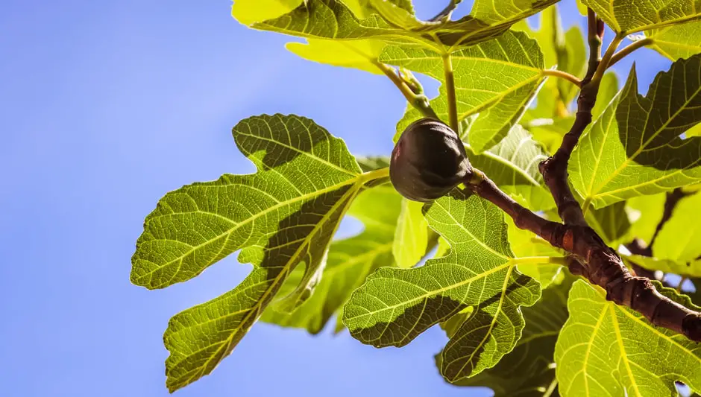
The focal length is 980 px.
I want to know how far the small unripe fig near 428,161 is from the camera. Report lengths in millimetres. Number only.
473
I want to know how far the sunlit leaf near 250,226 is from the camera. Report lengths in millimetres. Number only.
536
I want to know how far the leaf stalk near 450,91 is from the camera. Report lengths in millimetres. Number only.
530
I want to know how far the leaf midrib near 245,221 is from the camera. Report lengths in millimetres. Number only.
534
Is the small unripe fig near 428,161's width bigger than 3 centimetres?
Yes.
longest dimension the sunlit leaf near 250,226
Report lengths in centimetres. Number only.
16.5
